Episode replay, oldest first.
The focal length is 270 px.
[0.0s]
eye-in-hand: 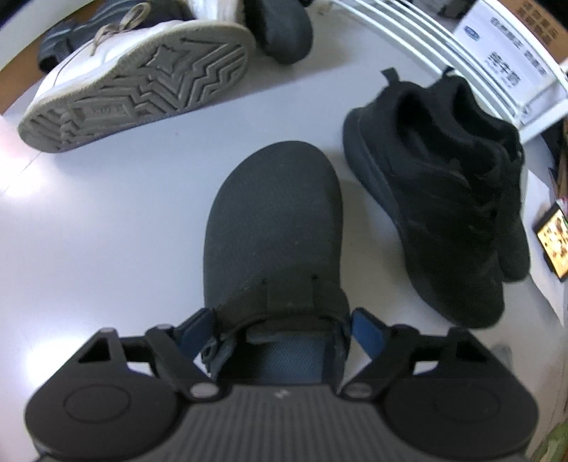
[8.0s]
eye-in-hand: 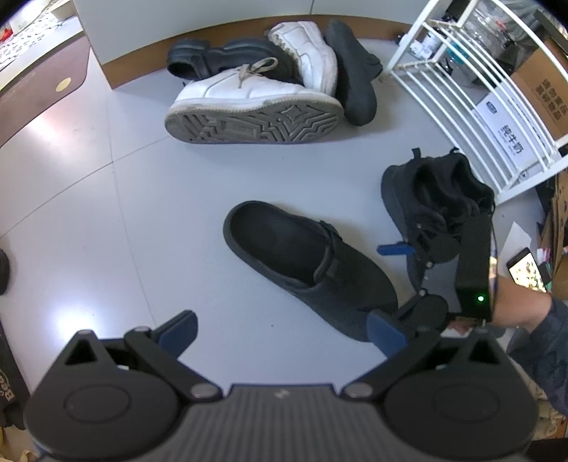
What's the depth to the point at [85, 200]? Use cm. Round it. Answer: 38
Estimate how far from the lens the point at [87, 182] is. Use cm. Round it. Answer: 39
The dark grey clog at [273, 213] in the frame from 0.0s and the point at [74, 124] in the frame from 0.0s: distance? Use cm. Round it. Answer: 26
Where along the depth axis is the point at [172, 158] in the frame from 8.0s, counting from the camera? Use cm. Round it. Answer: 42
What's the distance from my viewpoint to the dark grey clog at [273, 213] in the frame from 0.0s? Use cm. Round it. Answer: 17
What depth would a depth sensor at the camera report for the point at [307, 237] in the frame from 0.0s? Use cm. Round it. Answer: 16
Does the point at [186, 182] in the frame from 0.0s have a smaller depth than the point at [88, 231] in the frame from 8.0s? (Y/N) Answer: Y
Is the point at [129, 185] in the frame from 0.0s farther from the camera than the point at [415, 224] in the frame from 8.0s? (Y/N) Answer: N
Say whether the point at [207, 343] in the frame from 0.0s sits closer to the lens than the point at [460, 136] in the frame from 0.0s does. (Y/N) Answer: Y
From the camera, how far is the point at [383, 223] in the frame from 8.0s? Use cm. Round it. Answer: 45
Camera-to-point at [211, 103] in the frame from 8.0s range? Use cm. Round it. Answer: 36
